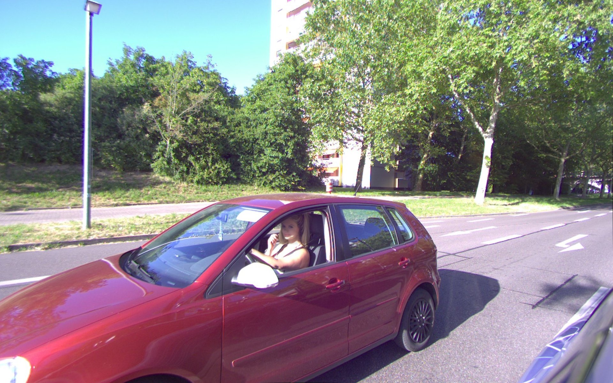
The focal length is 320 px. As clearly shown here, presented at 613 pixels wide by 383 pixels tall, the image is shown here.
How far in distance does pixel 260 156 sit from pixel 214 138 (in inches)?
129

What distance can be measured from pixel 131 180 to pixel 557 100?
96.1 feet

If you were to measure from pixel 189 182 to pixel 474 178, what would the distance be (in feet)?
118

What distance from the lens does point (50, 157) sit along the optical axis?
56.7ft

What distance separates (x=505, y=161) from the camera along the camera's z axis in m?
41.0

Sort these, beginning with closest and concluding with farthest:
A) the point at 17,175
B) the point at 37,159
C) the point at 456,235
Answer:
the point at 456,235 < the point at 17,175 < the point at 37,159

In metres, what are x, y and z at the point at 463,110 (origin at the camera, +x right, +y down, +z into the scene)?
(14.02, -6.45, 27.61)

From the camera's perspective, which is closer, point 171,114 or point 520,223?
point 520,223

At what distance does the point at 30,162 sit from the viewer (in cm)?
1711

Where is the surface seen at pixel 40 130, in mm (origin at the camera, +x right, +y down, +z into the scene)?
(-14329, -3034, 17352)

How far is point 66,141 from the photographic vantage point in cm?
1781

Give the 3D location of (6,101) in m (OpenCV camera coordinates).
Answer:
(-14.90, -4.17, 15.98)

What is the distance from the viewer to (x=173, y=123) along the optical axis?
19565 millimetres

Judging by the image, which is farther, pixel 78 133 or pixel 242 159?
pixel 242 159

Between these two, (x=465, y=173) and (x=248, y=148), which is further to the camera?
(x=465, y=173)

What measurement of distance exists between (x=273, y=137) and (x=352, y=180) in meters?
26.7

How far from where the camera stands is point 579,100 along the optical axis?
929 inches

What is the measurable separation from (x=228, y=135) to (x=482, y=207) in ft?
56.6

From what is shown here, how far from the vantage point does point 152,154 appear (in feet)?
64.0

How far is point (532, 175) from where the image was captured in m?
48.9

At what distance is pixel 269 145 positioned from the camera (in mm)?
22560

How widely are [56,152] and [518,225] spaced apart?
23143 mm

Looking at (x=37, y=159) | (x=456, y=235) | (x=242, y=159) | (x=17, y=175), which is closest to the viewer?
(x=456, y=235)
